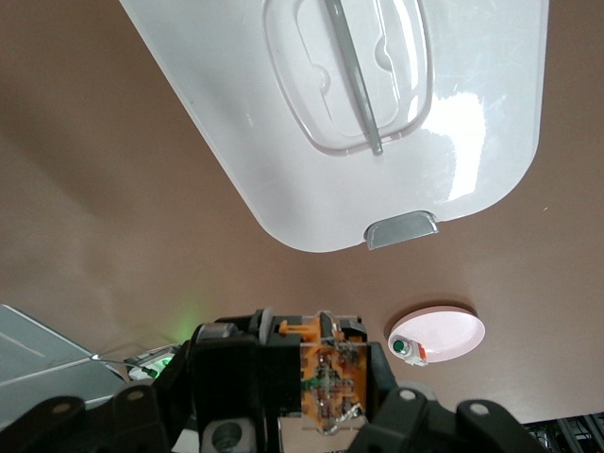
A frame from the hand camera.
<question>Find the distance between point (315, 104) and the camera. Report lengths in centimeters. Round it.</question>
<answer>26 centimeters</answer>
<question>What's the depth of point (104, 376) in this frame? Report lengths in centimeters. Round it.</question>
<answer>83 centimeters</answer>
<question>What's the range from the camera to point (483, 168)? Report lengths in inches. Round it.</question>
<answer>11 inches</answer>
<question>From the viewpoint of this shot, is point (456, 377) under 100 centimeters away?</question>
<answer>yes</answer>
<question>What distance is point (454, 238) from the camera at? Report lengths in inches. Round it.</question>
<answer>21 inches</answer>
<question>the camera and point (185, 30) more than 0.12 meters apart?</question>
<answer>yes</answer>
